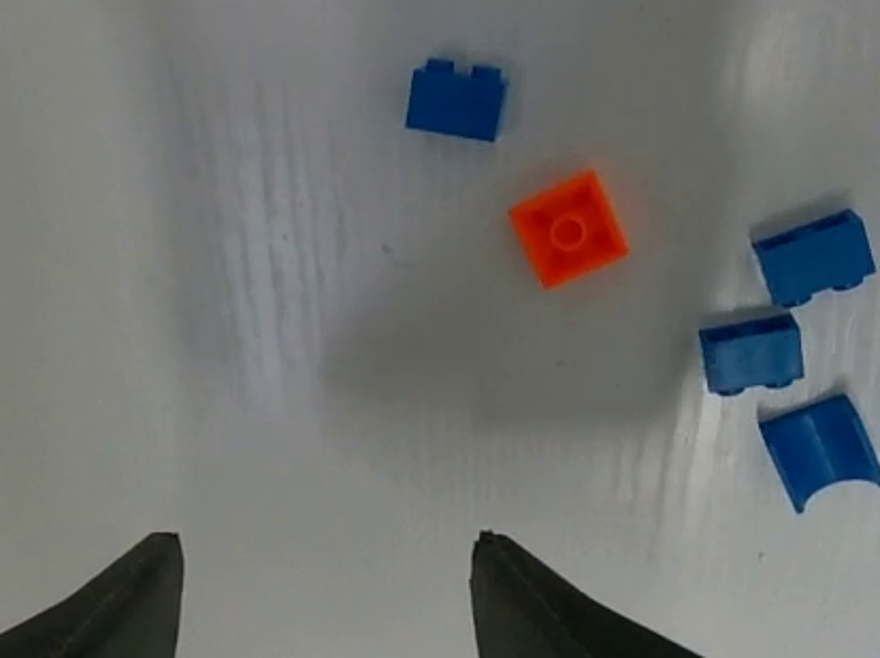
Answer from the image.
Q: After mirroring the image top-to-bottom, which would appear higher, the blue brick seen at (x=457, y=101) or the orange tile seen at (x=569, y=228)?
Options: the orange tile | the blue brick
A: the orange tile
Q: If the orange tile seen at (x=569, y=228) were moved to the opposite side of the gripper, would it then be to the right of the gripper from the camera's view?
Options: no | yes
A: no
